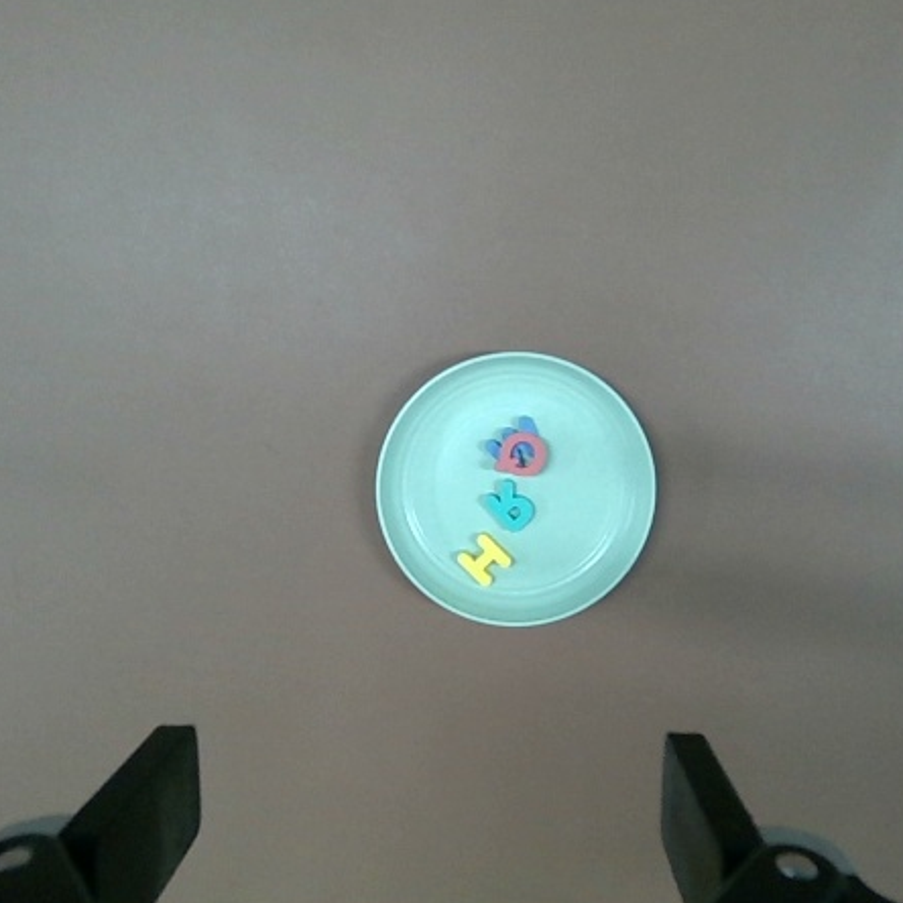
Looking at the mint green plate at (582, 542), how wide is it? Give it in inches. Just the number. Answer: 7.8
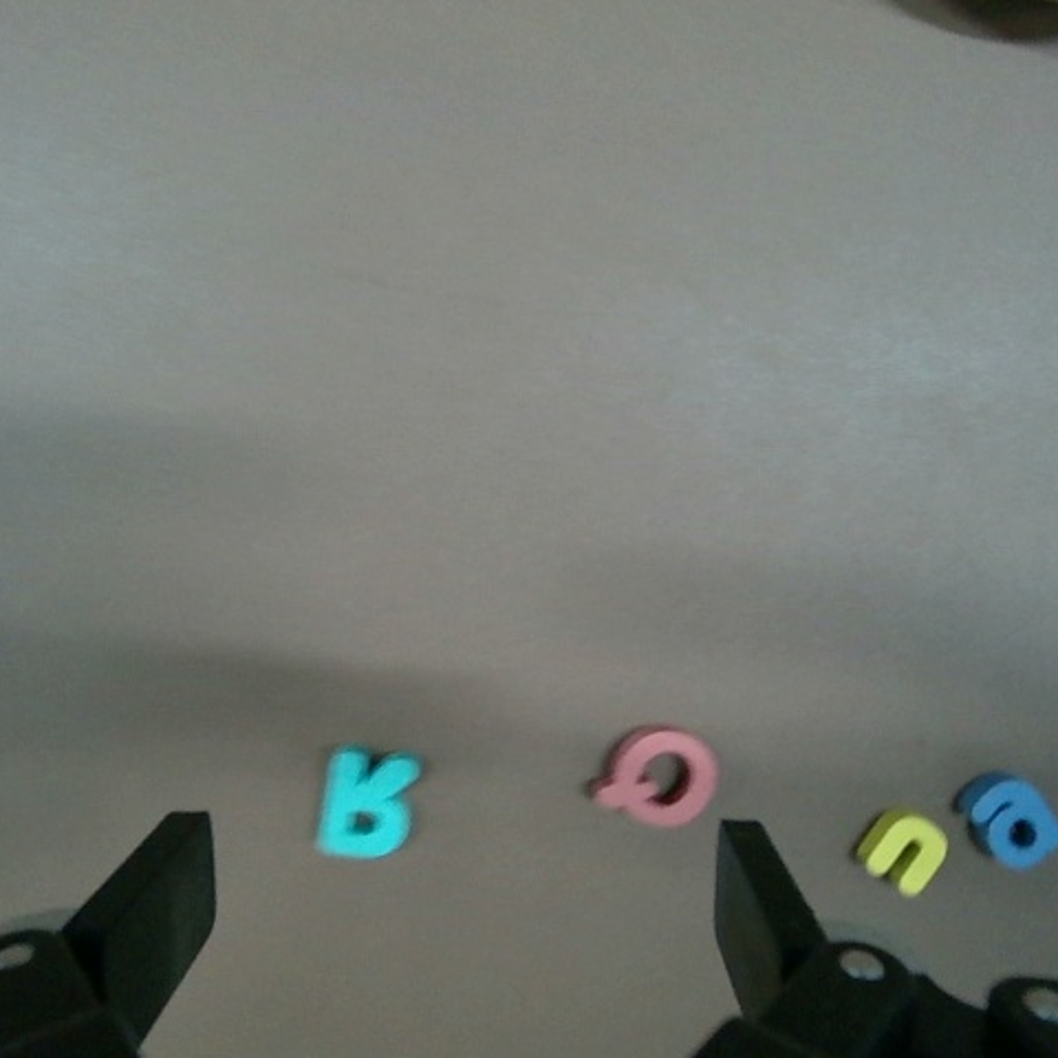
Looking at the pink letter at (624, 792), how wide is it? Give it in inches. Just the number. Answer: 1.4
